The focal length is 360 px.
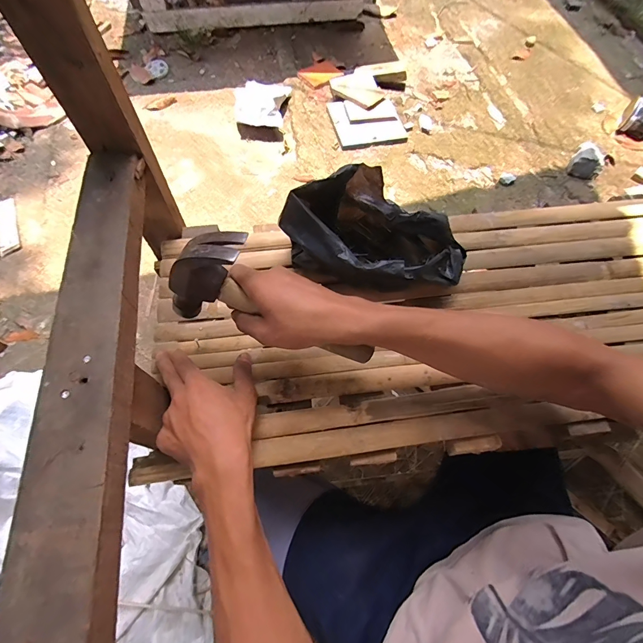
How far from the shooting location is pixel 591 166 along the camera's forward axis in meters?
1.25

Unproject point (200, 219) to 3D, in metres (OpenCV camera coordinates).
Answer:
(-0.382, -0.322, 1.127)

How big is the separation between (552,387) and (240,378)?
1.023 feet

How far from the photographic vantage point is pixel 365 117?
51.92 inches

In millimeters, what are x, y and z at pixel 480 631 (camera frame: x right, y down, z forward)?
(155, 302, 348)

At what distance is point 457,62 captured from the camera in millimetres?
1518

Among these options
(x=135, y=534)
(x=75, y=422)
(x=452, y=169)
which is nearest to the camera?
(x=75, y=422)

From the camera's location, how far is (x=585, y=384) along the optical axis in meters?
0.31

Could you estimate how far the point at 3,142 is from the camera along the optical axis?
4.095 ft

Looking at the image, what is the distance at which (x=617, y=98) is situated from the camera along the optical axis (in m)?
1.50

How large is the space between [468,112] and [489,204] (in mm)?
434

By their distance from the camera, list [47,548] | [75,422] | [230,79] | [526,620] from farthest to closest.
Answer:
1. [230,79]
2. [526,620]
3. [75,422]
4. [47,548]

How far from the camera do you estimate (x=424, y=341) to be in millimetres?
322

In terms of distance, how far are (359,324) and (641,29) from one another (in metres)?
2.45

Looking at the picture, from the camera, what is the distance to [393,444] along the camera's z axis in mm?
400

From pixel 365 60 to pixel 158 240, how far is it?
1.55 m

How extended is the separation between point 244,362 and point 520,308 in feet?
1.21

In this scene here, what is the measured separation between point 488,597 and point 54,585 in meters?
0.40

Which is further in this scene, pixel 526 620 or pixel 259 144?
pixel 259 144

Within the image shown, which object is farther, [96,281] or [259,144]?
[259,144]

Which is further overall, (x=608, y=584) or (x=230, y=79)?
(x=230, y=79)

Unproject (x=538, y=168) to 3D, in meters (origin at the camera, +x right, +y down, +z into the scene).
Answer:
(0.777, -0.549, 1.278)

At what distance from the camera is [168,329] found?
454 mm
